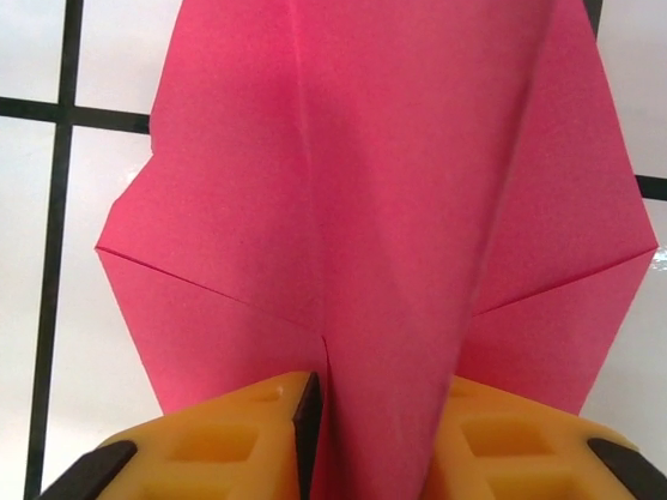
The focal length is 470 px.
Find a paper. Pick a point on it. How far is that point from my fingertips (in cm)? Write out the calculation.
Where the fingertips would meet: at (358, 392), depth ≈ 9.3 cm
Paper: at (331, 215), depth ≈ 8.3 cm
Forward = object depth - fingertip depth = 8.3 - 9.3 = -1.0 cm
Right of the fingertips ≈ -0.5 cm
Down from the fingertips ≈ -3.5 cm
Distance = √(forward² + right² + down²) = √((-1.0)² + (-0.5)² + (-3.5)²) = 3.7 cm
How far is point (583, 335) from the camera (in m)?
0.084
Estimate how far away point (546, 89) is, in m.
0.081
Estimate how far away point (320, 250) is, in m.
0.087
